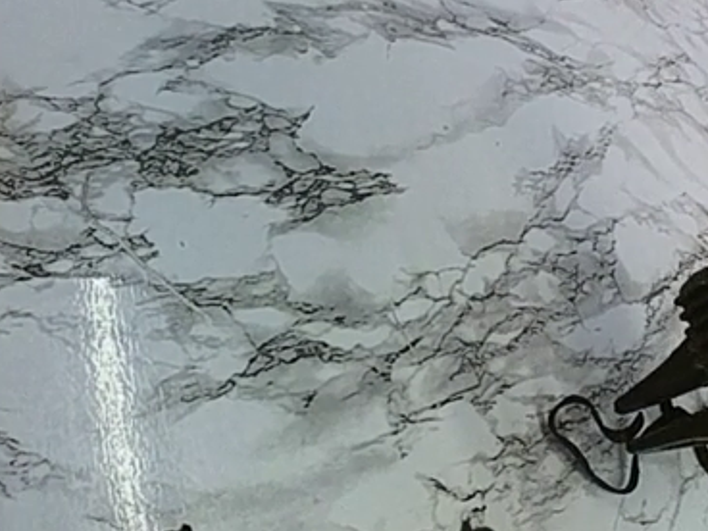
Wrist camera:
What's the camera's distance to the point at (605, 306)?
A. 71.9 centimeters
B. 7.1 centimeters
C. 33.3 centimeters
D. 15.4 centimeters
C.

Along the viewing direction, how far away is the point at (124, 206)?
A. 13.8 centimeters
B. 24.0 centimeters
B.

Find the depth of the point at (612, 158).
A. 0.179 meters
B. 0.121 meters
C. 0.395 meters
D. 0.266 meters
C.

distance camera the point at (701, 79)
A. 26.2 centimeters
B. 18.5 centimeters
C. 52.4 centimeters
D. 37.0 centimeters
C.

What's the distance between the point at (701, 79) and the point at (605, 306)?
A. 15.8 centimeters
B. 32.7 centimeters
B.

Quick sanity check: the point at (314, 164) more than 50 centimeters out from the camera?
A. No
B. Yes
A.

